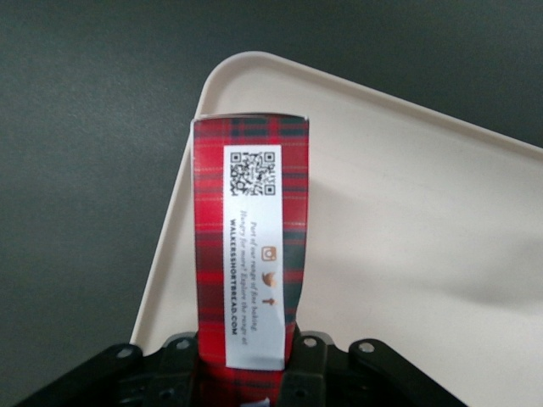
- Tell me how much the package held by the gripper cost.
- I can't tell the package's price from this photo.
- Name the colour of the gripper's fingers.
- Black
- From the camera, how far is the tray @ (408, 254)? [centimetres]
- 23.1 centimeters
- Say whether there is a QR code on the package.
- Yes, there is a QR code on the package's white panel.
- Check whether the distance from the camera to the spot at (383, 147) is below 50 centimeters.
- yep
